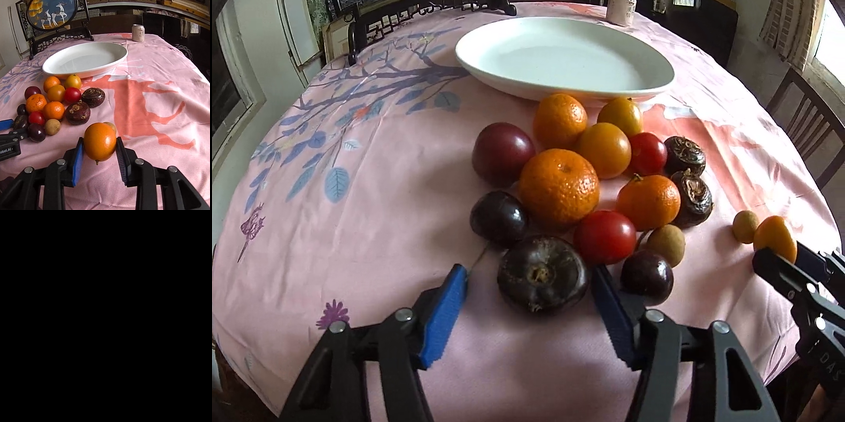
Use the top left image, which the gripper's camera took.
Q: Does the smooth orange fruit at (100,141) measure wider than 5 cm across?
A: no
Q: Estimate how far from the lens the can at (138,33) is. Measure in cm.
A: That's 43 cm.
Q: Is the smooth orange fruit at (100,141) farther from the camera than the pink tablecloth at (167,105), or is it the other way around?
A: The pink tablecloth is the farther one.
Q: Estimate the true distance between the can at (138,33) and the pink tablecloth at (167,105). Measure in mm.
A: The distance is about 455 mm.
